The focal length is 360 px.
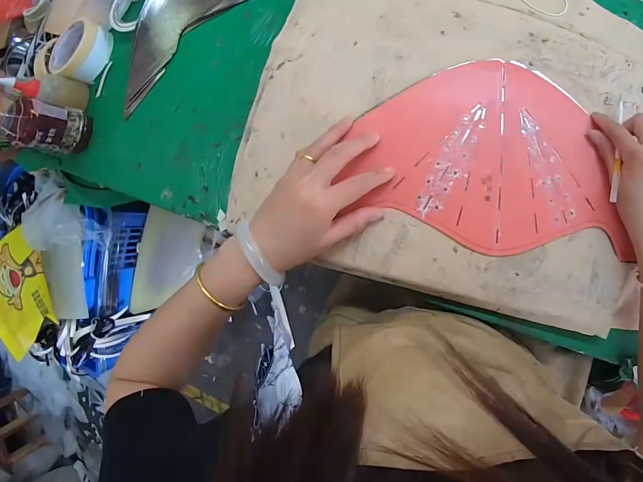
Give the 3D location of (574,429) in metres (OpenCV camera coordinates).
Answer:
(0.138, 0.107, 0.145)

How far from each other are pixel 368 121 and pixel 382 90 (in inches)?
1.31

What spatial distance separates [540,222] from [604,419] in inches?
17.05

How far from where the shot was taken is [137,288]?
0.898 m

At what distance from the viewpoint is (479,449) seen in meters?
0.142

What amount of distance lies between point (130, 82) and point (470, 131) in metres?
0.435

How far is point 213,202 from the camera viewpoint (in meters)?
0.385

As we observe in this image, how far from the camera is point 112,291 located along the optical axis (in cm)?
85.5

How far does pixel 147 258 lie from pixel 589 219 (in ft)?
3.146

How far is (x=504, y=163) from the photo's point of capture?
28.6cm

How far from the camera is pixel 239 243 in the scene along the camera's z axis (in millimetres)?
288

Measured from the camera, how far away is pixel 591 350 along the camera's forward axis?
282 millimetres

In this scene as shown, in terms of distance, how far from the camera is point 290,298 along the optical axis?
3.533ft

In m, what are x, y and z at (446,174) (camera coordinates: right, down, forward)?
(0.108, -0.060, 0.301)

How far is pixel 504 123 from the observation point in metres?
0.286

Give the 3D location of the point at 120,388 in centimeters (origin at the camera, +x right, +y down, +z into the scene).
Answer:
(-19.3, 12.5, 27.5)
